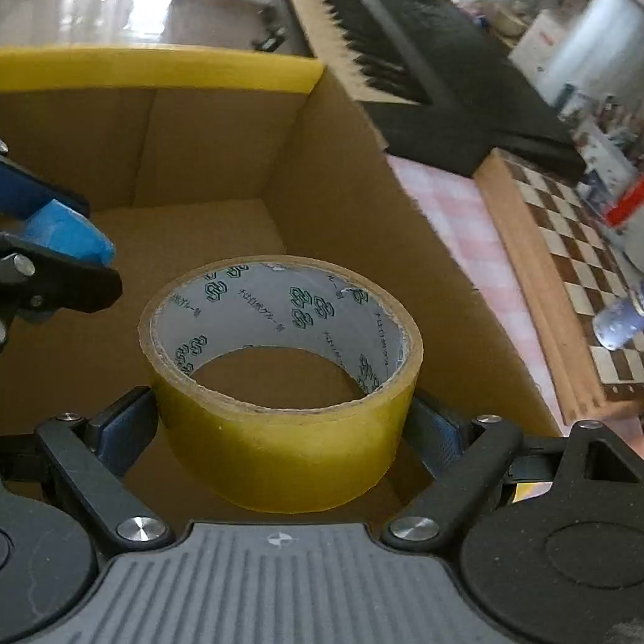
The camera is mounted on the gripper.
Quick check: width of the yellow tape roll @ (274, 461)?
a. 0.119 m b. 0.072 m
b

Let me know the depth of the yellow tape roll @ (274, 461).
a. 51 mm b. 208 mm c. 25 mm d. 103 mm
d

